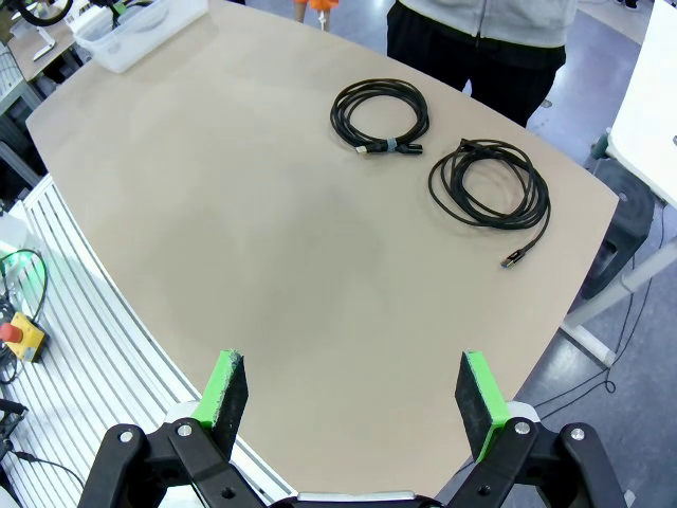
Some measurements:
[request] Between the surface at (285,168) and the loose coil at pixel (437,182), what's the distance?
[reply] about 21.9 centimeters
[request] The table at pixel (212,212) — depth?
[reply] about 52.6 centimeters
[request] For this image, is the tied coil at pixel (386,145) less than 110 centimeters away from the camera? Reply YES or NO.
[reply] YES
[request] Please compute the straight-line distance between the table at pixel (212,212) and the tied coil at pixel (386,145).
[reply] about 26.7 centimeters
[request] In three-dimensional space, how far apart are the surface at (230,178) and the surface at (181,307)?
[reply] about 20.5 centimeters
